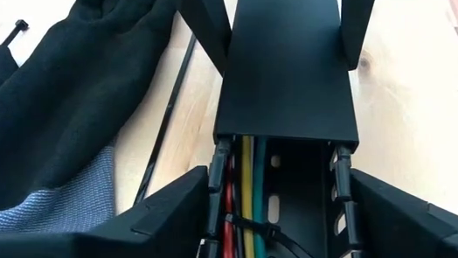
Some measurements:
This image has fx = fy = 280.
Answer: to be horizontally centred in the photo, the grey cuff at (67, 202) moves right.
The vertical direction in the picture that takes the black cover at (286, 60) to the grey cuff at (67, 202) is down.
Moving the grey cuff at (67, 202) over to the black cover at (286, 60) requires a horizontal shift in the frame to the right.
